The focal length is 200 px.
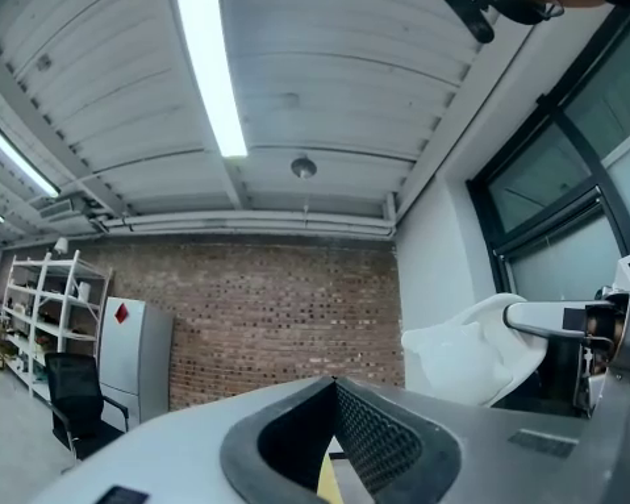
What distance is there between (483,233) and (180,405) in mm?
3250

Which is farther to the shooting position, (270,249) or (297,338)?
(270,249)

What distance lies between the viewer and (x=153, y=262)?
7.100 feet

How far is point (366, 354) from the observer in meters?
1.84

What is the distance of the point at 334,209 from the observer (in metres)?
2.37

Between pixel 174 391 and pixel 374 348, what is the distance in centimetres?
222.0

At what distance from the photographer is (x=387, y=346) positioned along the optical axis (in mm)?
1881

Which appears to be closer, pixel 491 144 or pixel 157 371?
pixel 491 144

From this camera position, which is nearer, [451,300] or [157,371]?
[451,300]

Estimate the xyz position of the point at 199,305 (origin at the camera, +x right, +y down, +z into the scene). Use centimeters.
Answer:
(-128.2, 56.0, 197.8)

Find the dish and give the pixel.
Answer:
(474, 348)

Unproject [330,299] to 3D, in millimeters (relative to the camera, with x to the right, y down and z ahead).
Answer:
(168, 509, 2082)

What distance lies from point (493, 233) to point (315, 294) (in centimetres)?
177.0

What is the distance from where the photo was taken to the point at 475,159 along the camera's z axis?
1.25m

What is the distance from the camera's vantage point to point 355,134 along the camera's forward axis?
1.54 metres

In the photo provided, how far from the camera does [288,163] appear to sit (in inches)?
73.03

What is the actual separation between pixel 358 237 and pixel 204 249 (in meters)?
1.87

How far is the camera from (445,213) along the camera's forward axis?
1430 millimetres
